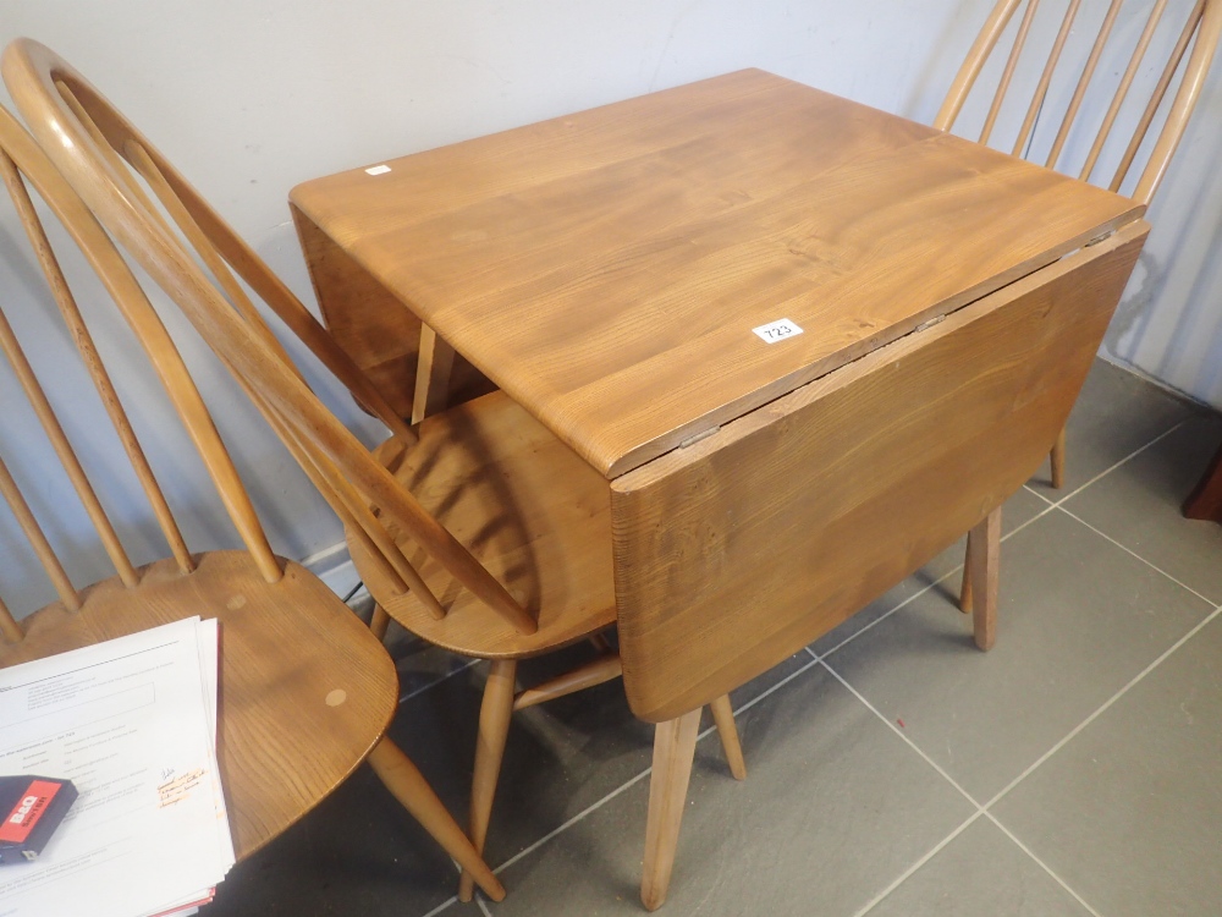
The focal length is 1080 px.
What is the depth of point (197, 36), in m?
1.208
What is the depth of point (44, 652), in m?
1.125
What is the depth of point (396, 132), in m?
1.396
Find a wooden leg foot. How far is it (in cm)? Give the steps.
Position in the image: (488, 757)
Endpoints: (466, 899), (505, 659)
Apparent span = √((505 - 466)² + (899 - 659)²) = 243 px
Physical span ≈ 29.0 cm
Depth = focal length · physical span / apparent span = 1080 · 29.0 / 243 = 128.9 cm
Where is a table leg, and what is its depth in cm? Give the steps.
Position in the image: (985, 577)
Endpoints: (983, 648), (990, 512)
Apparent span = √((990 - 983)² + (648 - 512)²) = 136 px
Physical span ≈ 19.4 cm
Depth = focal length · physical span / apparent span = 1080 · 19.4 / 136 = 154.1 cm
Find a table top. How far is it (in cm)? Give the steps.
Position in the image: (694, 247)
Endpoints: (370, 272), (1140, 210)
Apparent span = √((1140 - 370)² + (272 - 210)²) = 772 px
Physical span ≈ 81.4 cm
Depth = focal length · physical span / apparent span = 1080 · 81.4 / 772 = 113.9 cm
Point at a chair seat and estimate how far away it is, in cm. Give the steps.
Position in the image: (505, 531)
Endpoints: (453, 408), (551, 648)
Apparent span = √((551 - 453)² + (648 - 408)²) = 259 px
Physical span ≈ 30.7 cm
Depth = focal length · physical span / apparent span = 1080 · 30.7 / 259 = 128.0 cm
